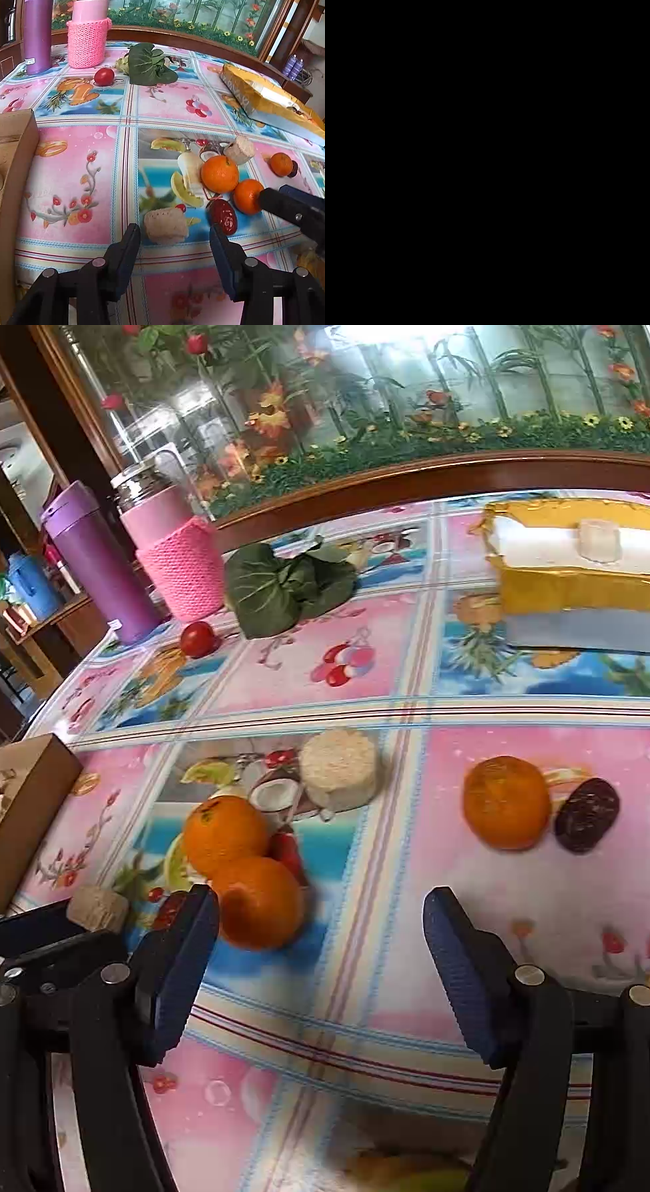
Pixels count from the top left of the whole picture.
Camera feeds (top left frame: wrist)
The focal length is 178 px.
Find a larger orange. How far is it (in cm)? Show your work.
Position in the image: (219, 173)
Edges: (203, 163), (235, 186)
Span in pixels = √((235 - 203)² + (186 - 163)²) = 39 px
Real span ≈ 3.5 cm
Distance = focal length × real span / span in pixels = 178 × 3.5 / 39 = 16.0 cm
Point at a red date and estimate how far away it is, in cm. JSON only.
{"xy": [224, 216], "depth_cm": 13.5}
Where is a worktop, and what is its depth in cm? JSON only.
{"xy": [75, 174], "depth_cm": 14.0}
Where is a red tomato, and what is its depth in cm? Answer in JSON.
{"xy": [104, 77], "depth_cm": 21.9}
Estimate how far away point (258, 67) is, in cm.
107.5
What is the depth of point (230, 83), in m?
0.322
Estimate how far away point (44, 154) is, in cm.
14.1
